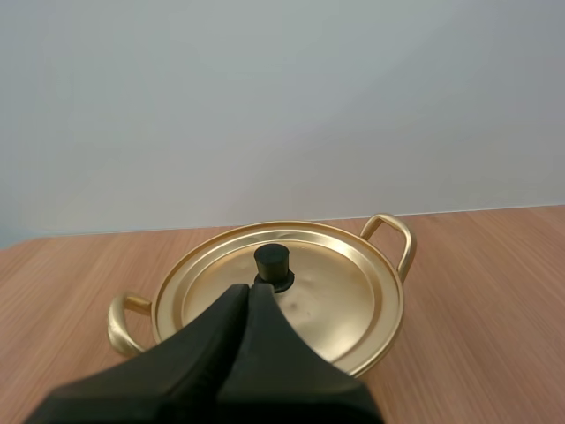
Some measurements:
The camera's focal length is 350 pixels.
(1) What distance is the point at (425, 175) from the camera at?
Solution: 16.7 inches
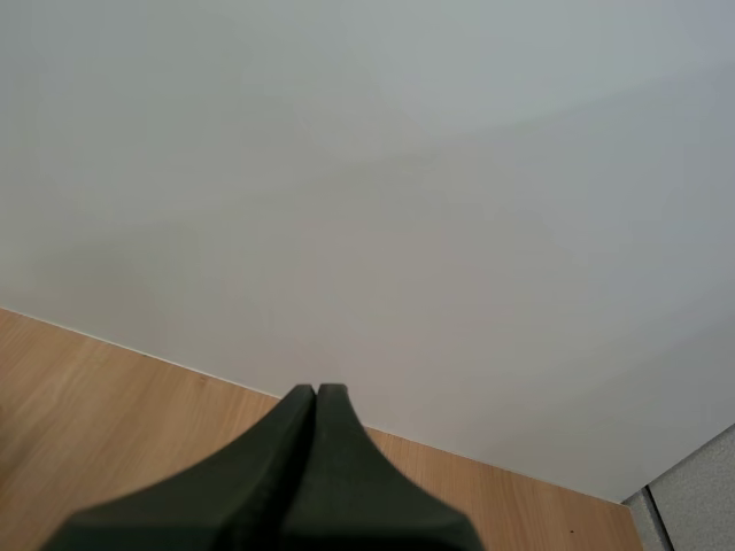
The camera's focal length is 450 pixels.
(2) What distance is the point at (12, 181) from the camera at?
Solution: 14.8 inches
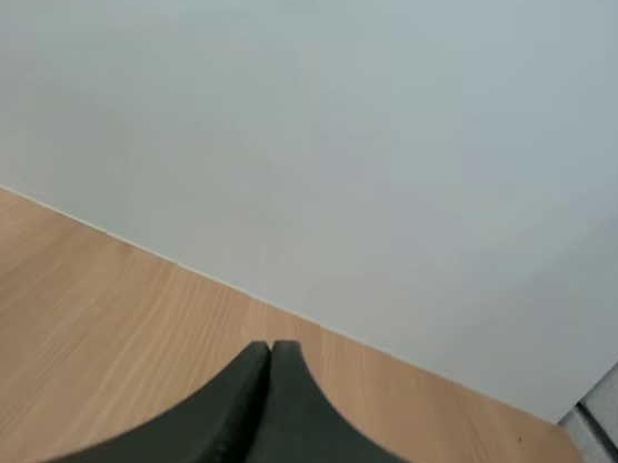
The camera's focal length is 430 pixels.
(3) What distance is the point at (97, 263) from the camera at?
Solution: 15.0 inches
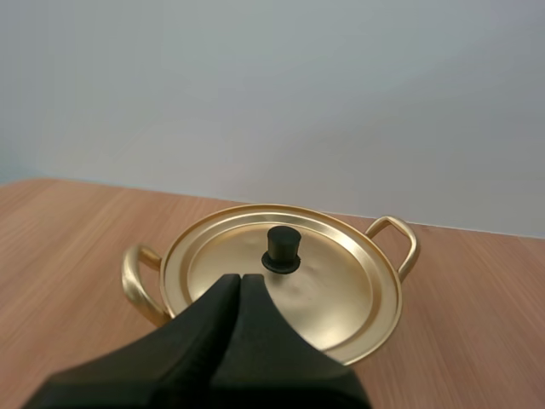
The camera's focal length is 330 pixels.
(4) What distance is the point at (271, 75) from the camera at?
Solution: 14.1 inches
